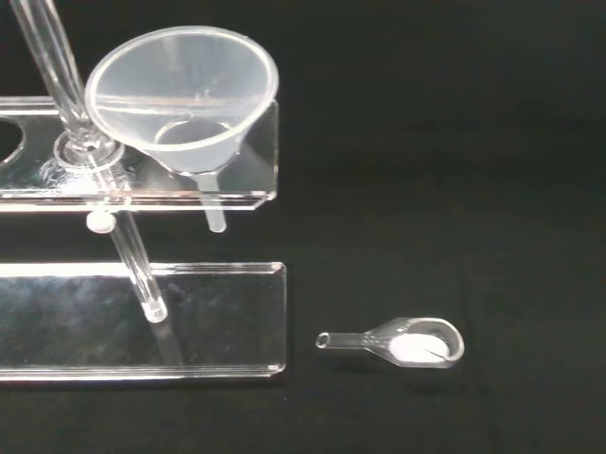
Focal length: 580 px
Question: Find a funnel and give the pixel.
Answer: (185, 94)

